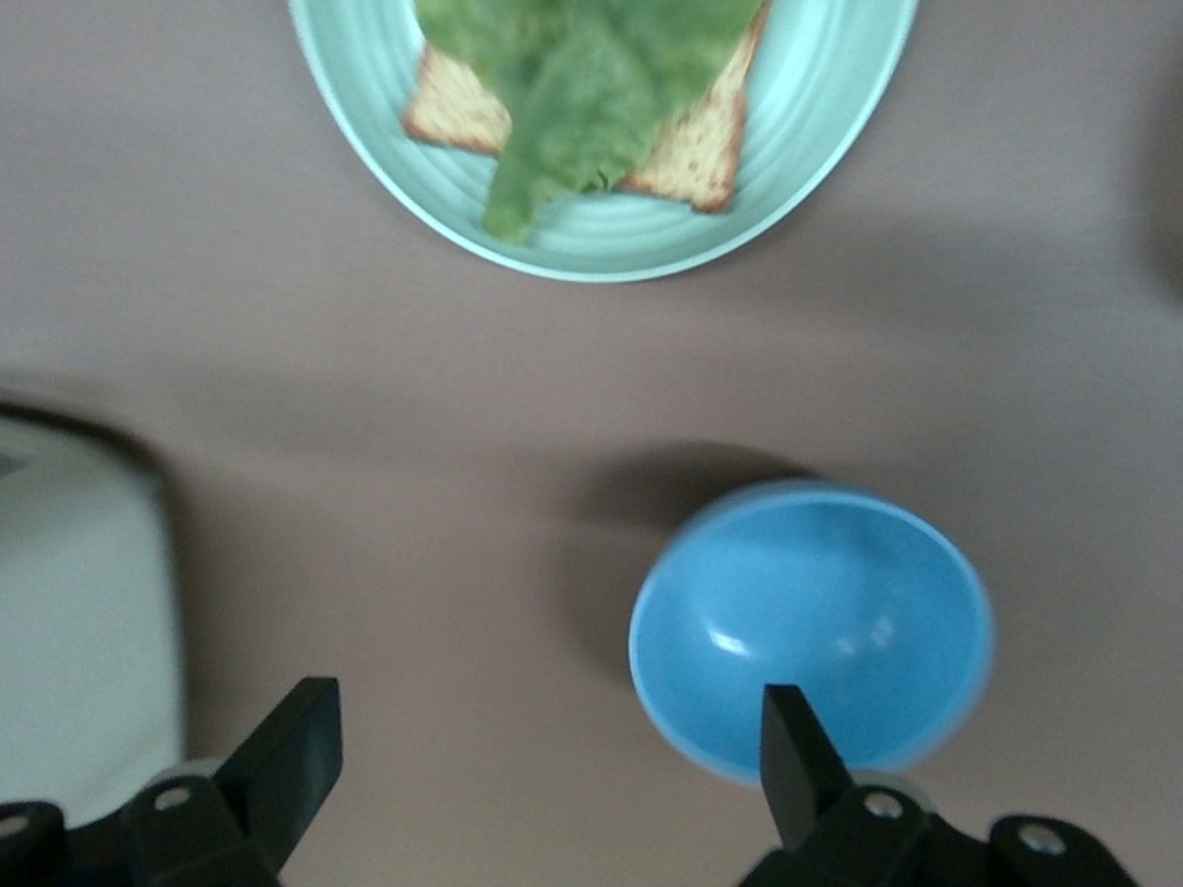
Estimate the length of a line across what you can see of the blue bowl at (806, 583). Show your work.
Real size ≈ 13.6 cm
Opposite edges: (628, 644), (989, 611)
Size in the image = √((989 - 628)² + (644 - 611)²) = 363 px
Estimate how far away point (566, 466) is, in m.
0.313
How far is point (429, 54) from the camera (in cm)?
23.5
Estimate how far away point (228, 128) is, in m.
0.271
